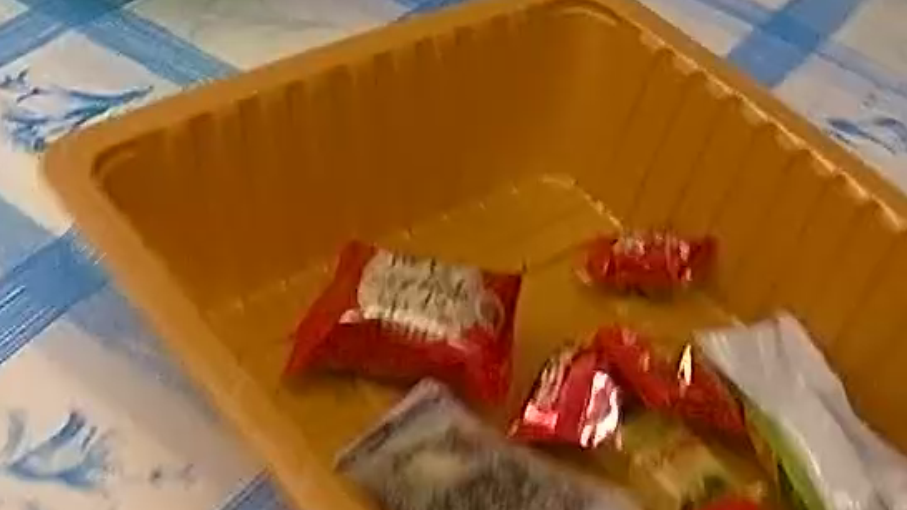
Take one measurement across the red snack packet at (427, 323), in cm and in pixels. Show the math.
True size ~ 6.0 cm
Edge pixels: (311, 306), (512, 336)
Size in the image = sqrt((512 - 311)**2 + (336 - 306)**2) = 203 px
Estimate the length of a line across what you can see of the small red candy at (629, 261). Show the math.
True size ~ 4.3 cm
Edge pixels: (583, 261), (710, 261)
Size in the image = 710 - 583 = 127 px
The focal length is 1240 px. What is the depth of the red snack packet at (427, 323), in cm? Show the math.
Depth = focal length * true size / size in the image = 1240 * 6.0 / 203 = 36.7 cm
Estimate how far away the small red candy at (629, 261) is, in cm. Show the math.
Depth = focal length * true size / size in the image = 1240 * 4.3 / 127 = 42.0 cm
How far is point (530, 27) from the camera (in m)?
0.413
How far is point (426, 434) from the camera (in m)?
0.335
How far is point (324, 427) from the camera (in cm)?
36.2
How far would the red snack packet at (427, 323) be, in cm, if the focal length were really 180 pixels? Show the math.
Depth = focal length * true size / size in the image = 180 * 6.0 / 203 = 5.3 cm
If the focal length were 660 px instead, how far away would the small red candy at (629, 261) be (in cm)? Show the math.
Depth = focal length * true size / size in the image = 660 * 4.3 / 127 = 22.3 cm
